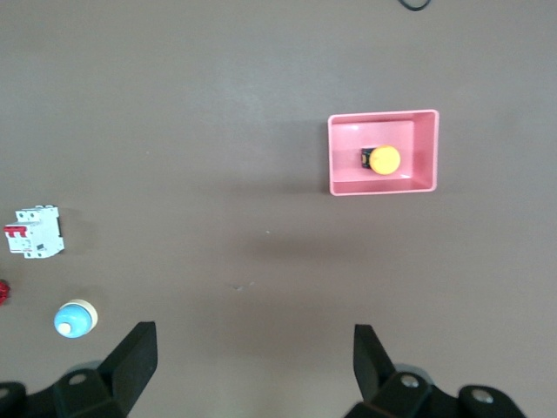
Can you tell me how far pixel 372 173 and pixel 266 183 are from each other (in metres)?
0.167

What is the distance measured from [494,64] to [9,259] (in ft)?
2.776

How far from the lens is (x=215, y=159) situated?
53.2 cm

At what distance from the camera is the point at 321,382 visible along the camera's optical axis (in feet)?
1.991

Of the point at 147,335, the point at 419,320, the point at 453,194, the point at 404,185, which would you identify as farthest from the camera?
the point at 419,320

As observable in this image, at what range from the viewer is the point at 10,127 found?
0.531m

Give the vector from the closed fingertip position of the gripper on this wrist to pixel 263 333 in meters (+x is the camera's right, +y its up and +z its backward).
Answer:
(-0.020, -0.157, -0.427)

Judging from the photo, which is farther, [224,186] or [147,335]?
[224,186]

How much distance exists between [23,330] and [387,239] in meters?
0.666

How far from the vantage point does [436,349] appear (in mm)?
587

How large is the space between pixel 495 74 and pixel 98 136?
0.615 metres

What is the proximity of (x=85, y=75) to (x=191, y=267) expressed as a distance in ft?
1.127

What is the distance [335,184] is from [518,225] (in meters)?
0.308

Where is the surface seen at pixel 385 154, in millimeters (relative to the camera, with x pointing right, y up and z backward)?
(137, 73, -439)

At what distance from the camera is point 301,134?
1.711 feet

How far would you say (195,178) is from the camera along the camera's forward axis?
1.768ft

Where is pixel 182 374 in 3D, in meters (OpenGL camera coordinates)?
(-0.180, -0.299, -0.612)

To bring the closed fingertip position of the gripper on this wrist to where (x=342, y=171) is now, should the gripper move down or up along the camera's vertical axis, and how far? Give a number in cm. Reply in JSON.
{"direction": "up", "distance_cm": 12.1}

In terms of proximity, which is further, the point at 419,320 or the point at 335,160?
the point at 419,320

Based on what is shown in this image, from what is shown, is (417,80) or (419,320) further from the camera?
(419,320)

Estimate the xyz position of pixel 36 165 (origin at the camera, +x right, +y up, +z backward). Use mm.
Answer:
(-397, 74, -541)

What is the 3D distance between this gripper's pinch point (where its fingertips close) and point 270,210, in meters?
0.387

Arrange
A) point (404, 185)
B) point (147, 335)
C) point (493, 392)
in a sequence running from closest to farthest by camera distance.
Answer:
1. point (493, 392)
2. point (147, 335)
3. point (404, 185)

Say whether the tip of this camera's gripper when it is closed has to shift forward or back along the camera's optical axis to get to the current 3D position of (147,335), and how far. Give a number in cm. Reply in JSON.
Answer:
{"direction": "back", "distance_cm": 2.5}

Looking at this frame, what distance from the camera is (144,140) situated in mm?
529

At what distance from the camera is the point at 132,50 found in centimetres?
50.3

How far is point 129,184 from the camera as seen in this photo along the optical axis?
0.544 meters
